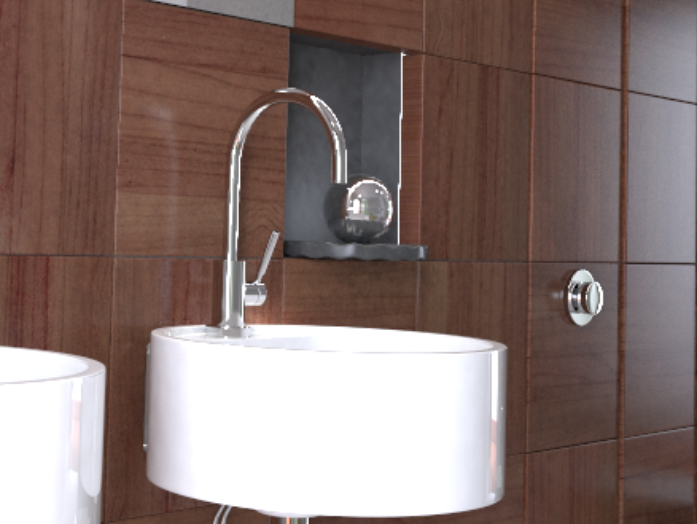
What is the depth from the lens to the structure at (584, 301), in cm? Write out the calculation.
Edges: (584, 269), (584, 325)
Actual size across the view ≈ 9.8 cm
Size in pixels = 325 - 269 = 56 px
Focal length ≈ 1410 px
Distance from the camera = focal length × actual size / size in pixels = 1410 × 9.8 / 56 = 246.8 cm
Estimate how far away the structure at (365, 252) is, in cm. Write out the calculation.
Edges: (284, 248), (427, 253)
Actual size across the view ≈ 20.8 cm
Size in pixels = √((427 - 284)² + (253 - 248)²) = 143 px
Distance from the camera = focal length × actual size / size in pixels = 1410 × 20.8 / 143 = 205.1 cm
